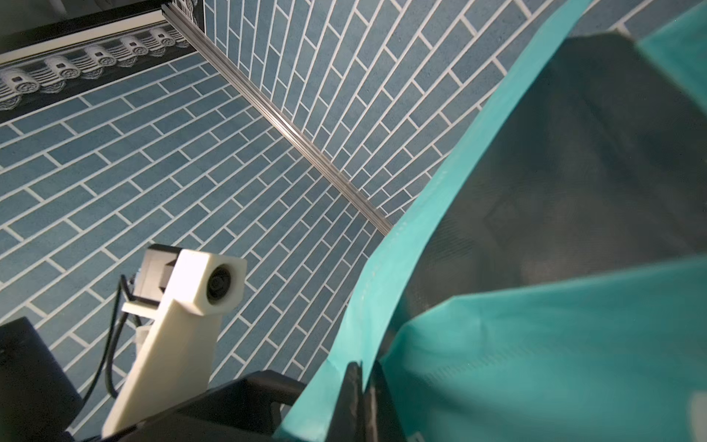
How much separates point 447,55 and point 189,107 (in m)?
0.673

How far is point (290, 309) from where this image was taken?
646mm

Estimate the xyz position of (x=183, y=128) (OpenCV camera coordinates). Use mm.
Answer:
(-454, -229, 679)

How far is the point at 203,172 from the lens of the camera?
66.3 centimetres

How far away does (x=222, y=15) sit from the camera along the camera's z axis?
0.685 meters

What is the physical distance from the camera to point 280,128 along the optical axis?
80.7 cm

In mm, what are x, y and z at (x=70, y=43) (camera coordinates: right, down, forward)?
(-683, -398, 627)

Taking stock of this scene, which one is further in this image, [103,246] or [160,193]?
[160,193]

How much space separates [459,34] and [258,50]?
0.528 m

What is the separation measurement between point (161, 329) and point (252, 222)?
23.59 inches

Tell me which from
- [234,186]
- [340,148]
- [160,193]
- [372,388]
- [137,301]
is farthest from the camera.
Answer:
[340,148]

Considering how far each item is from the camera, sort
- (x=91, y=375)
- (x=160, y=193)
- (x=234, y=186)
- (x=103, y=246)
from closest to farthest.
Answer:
(x=91, y=375) → (x=103, y=246) → (x=160, y=193) → (x=234, y=186)

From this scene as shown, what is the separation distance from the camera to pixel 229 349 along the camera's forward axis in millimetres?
557

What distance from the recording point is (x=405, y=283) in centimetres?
8.8

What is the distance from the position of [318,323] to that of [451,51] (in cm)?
64.3

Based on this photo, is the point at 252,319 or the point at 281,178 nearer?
the point at 252,319

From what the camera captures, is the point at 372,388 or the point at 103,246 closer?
the point at 372,388

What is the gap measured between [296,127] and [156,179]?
0.397m

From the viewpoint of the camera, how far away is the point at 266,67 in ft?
2.343

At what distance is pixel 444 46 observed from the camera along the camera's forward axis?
453 mm

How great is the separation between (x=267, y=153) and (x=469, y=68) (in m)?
0.569

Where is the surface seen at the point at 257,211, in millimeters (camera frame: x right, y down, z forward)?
(-265, -23, 694)

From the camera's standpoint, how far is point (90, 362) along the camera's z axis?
0.457 m
